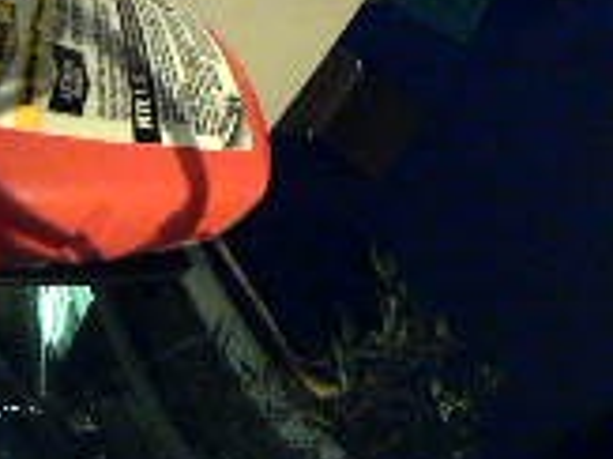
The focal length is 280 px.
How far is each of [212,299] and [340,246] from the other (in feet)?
2.593

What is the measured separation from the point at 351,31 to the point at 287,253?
1.479 metres

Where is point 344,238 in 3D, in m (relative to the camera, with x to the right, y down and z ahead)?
(0.217, 0.059, 1.773)

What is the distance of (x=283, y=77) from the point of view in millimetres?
384

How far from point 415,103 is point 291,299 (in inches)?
58.52

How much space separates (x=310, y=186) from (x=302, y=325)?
96.6 cm

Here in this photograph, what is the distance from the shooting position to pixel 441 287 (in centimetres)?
158.4

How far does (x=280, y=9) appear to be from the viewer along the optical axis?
0.890ft

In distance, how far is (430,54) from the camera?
1.166 m

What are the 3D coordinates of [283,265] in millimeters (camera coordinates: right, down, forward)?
(-148, 249, 2091)

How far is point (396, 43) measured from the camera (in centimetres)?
122.7

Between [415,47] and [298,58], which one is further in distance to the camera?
[415,47]

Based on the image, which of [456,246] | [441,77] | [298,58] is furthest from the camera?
[456,246]

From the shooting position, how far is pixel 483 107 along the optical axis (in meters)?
1.145

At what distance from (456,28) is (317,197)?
123.3 cm

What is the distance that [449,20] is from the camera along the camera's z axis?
1.039 meters

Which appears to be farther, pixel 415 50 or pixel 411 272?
pixel 411 272

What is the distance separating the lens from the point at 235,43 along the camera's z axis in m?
0.273

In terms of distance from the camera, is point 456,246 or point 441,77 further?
point 456,246

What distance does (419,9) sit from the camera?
109.2 centimetres

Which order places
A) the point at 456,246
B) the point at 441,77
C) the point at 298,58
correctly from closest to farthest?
the point at 298,58
the point at 441,77
the point at 456,246

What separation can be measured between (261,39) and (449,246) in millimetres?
1476

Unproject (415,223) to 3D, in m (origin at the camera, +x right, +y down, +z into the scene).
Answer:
(0.565, 0.004, 1.549)
